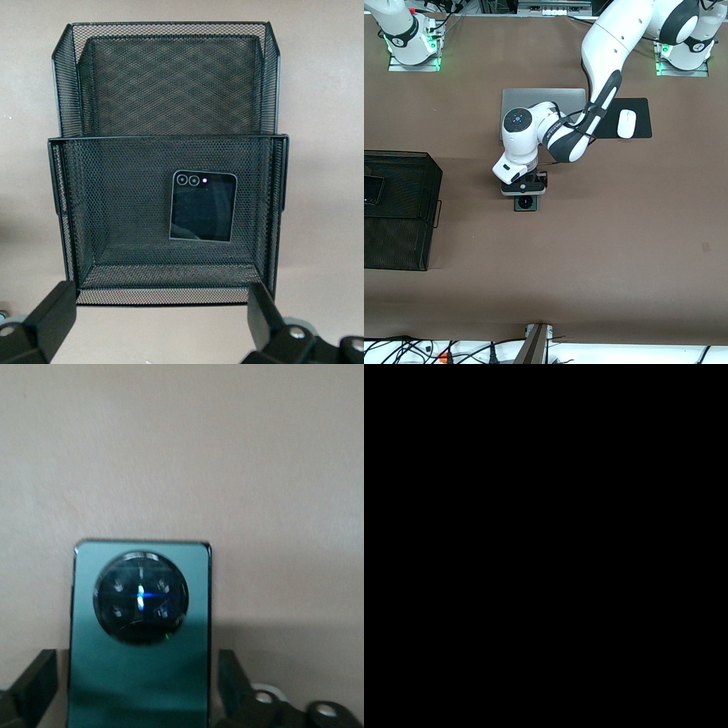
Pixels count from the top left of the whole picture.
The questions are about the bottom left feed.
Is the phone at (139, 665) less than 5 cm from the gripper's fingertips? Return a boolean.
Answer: true
